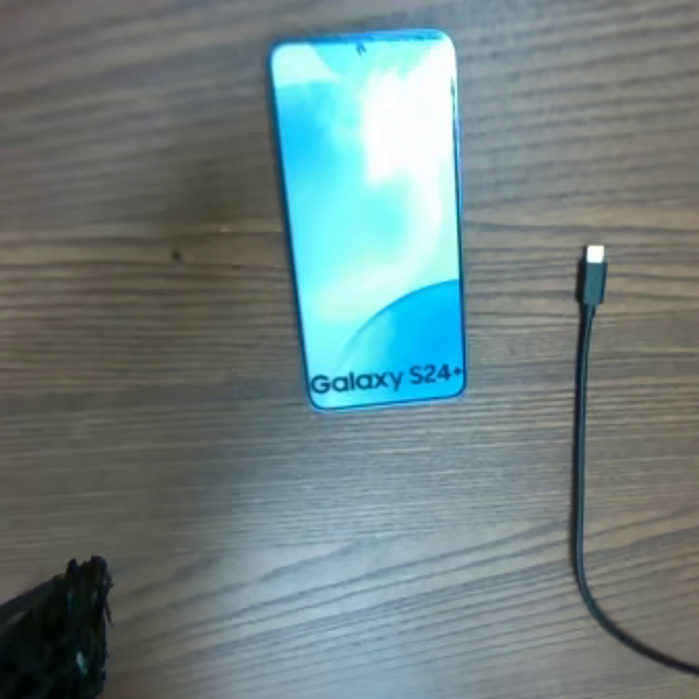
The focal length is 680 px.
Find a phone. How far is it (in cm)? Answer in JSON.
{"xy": [362, 83], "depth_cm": 27.0}
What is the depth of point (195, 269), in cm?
29.3
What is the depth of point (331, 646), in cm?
36.7
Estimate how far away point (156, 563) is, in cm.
33.6
